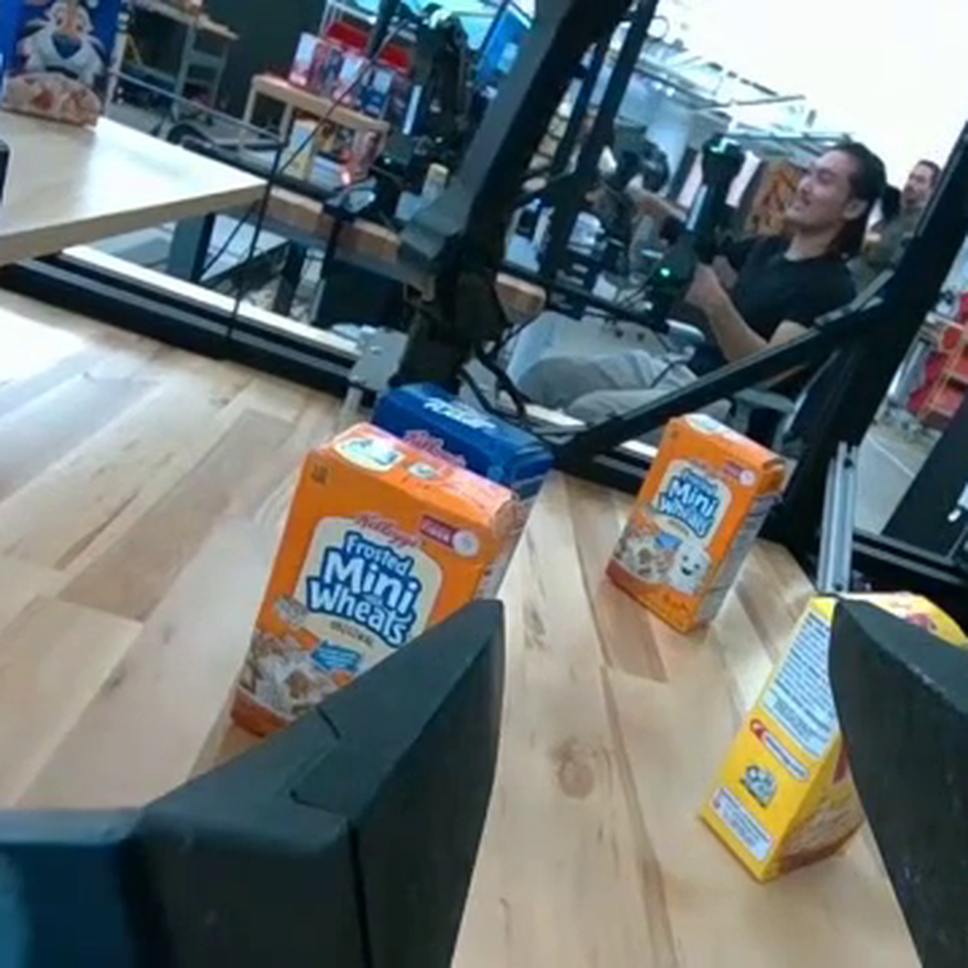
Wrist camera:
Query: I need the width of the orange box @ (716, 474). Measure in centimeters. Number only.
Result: 8.0
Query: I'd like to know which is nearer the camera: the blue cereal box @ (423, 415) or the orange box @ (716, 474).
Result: blue cereal box
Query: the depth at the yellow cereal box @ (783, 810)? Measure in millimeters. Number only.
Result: 370
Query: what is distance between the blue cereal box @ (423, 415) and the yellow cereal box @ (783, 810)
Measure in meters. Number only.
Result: 0.230
